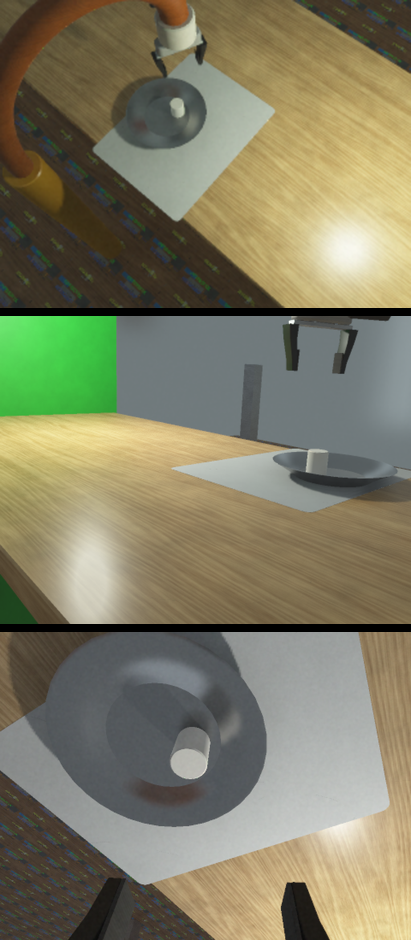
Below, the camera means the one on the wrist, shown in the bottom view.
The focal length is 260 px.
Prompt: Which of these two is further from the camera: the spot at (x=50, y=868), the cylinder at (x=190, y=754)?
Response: The spot at (x=50, y=868).

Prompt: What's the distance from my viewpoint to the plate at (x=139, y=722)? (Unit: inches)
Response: 9.6in.

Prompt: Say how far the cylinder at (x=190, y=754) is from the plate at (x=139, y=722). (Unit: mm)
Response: 65mm.

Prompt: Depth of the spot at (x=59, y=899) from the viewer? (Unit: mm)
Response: 2191mm.

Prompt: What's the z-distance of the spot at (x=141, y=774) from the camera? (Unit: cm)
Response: 27.9cm.

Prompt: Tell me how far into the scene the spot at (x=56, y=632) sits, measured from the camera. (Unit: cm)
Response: 20.9cm.

